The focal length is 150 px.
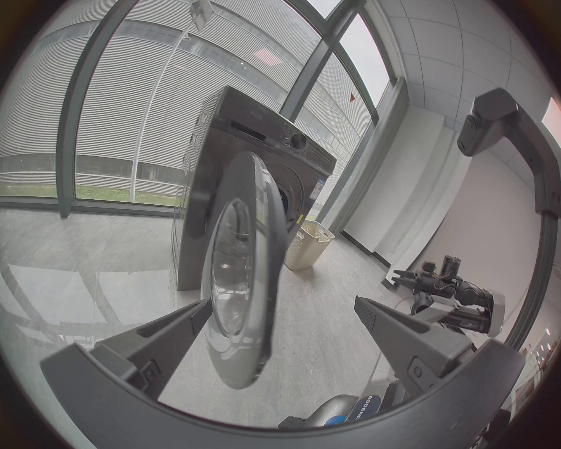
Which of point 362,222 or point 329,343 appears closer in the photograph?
point 329,343

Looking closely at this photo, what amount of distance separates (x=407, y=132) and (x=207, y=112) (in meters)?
3.08

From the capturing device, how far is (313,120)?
1303 millimetres

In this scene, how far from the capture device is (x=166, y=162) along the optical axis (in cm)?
85.3

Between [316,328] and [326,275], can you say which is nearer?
[316,328]

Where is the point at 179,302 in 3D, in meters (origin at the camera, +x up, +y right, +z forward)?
(-0.359, -0.457, 0.568)

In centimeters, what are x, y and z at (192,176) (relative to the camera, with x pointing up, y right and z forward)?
(13.6, -25.3, 39.3)

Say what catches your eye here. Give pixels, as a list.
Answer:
- ribbed building (116,105)

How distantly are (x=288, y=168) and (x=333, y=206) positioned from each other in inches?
73.39

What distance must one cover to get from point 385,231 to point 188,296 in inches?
109.05

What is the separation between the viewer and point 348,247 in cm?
233.6

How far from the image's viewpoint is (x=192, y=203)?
0.43 metres

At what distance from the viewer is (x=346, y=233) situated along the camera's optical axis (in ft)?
8.94

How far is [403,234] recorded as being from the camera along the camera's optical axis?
214.5 cm

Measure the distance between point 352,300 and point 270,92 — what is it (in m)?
1.85

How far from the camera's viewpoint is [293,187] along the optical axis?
2.101ft

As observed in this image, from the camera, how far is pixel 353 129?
172.1 cm

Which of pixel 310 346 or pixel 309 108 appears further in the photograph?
pixel 309 108
